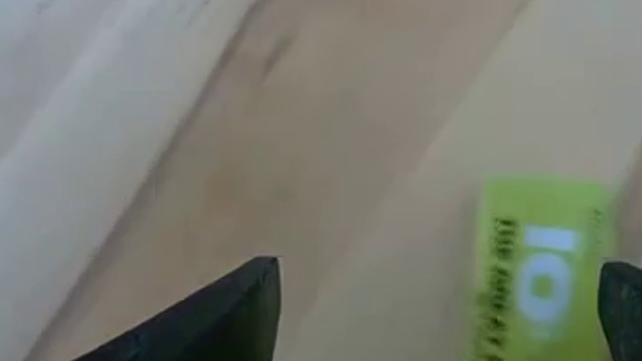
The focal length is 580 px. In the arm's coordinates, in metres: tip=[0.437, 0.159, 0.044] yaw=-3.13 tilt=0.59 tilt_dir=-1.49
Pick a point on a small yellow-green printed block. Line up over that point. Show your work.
Small yellow-green printed block: pixel (535, 304)
Where the gripper would land: (438, 293)
Offset right in the picture ≈ 0.022 m
Offset up in the picture ≈ -0.002 m
Picture right, in the arm's axes = (cos(yaw), sin(yaw)) = (cos(-3.13), sin(-3.13)) = (-1.000, -0.012)
Picture up, in the arm's axes = (-sin(yaw), cos(yaw)) = (0.012, -1.000)
Move = offset right * picture right + offset up * picture up = 0.022 * (-1.000, -0.012) + (-0.002) * (0.012, -1.000) = (-0.022, 0.002) m
Target = tip + move = (0.437, 0.159) + (-0.022, 0.002) = (0.415, 0.161) m
Distance to move = sqrt((-0.022)^2 + 0.002^2) = 0.022 m
Lined up to begin with (within 0.02 m)? 0.022 >= 0.02, so no
